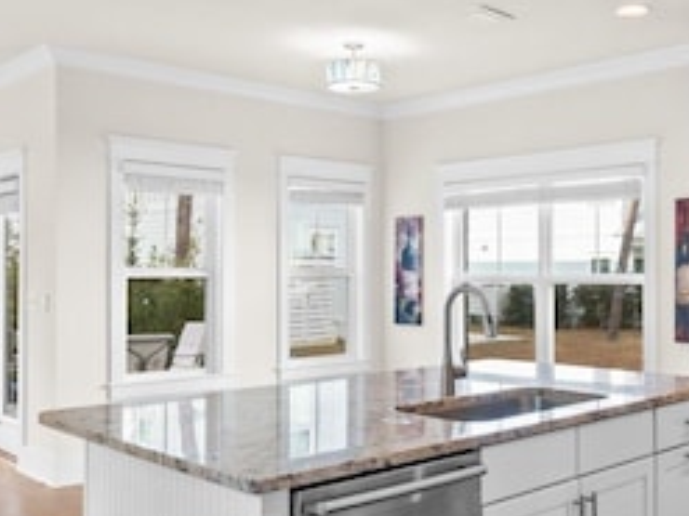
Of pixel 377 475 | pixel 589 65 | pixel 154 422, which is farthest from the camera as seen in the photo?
pixel 589 65

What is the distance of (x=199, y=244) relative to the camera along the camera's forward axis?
631 centimetres

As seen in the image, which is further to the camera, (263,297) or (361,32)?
(263,297)

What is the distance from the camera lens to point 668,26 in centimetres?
470

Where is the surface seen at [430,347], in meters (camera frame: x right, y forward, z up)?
(0.69, 6.73, -0.69)

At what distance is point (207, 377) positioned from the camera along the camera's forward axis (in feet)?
20.5

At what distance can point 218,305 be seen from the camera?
632 cm

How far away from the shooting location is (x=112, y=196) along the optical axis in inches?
228

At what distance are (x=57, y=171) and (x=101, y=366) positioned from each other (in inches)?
49.1

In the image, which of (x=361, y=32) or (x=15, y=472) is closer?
(x=361, y=32)

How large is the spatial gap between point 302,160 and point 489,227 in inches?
59.6

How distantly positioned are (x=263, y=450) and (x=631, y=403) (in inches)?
52.1

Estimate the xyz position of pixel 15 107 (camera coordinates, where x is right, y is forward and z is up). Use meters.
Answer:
(-2.17, 6.13, 1.01)

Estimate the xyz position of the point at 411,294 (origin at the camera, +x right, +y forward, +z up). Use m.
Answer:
(0.55, 6.92, -0.29)

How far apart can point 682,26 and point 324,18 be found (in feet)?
6.50

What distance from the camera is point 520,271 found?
6.16 metres

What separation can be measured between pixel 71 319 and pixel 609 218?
3.48 metres

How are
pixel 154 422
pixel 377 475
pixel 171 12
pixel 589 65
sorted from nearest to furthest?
pixel 377 475 → pixel 154 422 → pixel 171 12 → pixel 589 65

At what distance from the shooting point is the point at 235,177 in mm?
6358

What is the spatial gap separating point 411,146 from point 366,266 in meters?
1.04

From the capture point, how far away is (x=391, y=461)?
207cm

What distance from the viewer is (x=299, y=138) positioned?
266 inches

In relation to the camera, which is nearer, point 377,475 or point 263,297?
point 377,475
